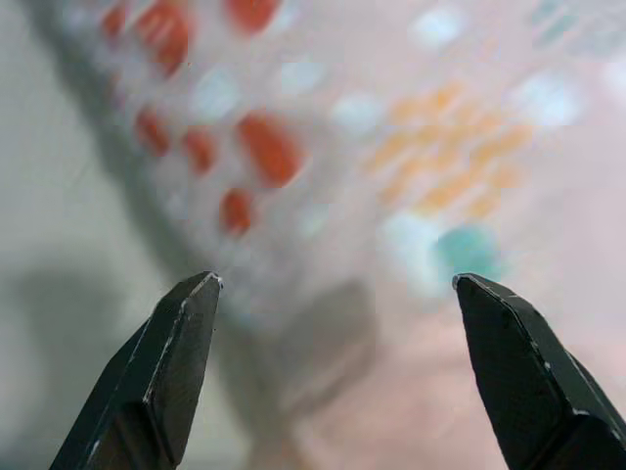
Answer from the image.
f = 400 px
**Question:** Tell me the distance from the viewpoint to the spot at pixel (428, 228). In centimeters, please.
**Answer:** 16.1 cm

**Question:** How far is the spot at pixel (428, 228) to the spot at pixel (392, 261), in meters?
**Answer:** 0.020 m

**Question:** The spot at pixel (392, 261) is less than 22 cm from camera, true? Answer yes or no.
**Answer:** yes

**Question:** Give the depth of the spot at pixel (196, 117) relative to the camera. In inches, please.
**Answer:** 8.3 in

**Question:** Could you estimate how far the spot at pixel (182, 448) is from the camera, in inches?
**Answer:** 3.2 in

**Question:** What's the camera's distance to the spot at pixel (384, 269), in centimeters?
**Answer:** 16.2 cm

